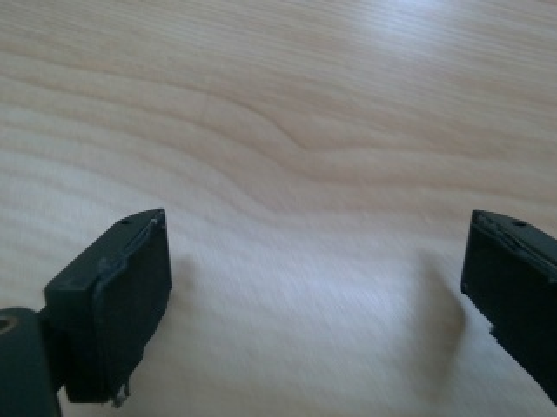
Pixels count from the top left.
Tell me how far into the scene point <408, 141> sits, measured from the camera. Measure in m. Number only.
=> 0.129
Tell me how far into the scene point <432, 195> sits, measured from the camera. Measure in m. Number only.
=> 0.120
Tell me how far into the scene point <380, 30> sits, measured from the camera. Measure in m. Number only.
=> 0.151
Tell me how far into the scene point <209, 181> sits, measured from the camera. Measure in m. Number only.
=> 0.121
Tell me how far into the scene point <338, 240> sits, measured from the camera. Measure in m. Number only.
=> 0.114
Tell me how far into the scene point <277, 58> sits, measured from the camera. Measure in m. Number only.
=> 0.144
